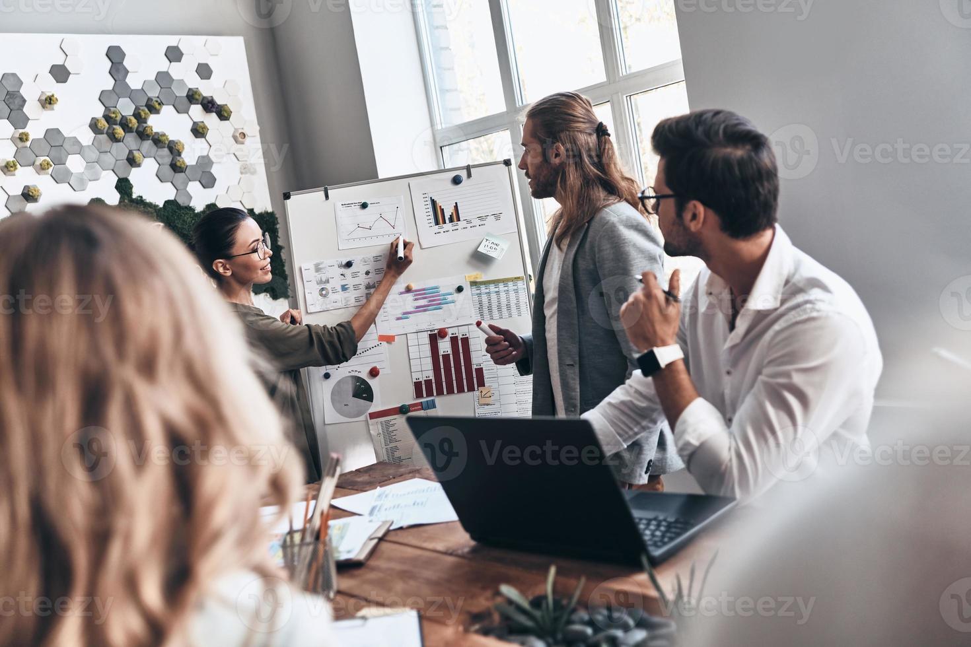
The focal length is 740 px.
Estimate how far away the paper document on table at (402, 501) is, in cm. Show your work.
Opposite edges: (332, 505), (444, 490)
Real size ≈ 23.6 cm
Size in pixels = √((444 − 332)² + (505 − 490)²) = 113 px
Distance = focal length × real size / size in pixels = 740 × 23.6 / 113 = 154.5 cm
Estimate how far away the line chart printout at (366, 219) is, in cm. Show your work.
Opposite edges: (336, 226), (405, 219)
Real size ≈ 28.2 cm
Size in pixels = √((405 − 336)² + (226 − 219)²) = 69 px
Distance = focal length × real size / size in pixels = 740 × 28.2 / 69 = 302.4 cm
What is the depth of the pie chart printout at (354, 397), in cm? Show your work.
Opposite edges: (351, 374), (351, 419)
Real size ≈ 18.2 cm
Size in pixels = 419 − 374 = 45 px
Distance = focal length × real size / size in pixels = 740 × 18.2 / 45 = 299.3 cm
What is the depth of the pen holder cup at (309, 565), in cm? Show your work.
Opposite edges: (302, 531), (302, 590)
Real size ≈ 8.7 cm
Size in pixels = 590 − 531 = 59 px
Distance = focal length × real size / size in pixels = 740 × 8.7 / 59 = 109.1 cm
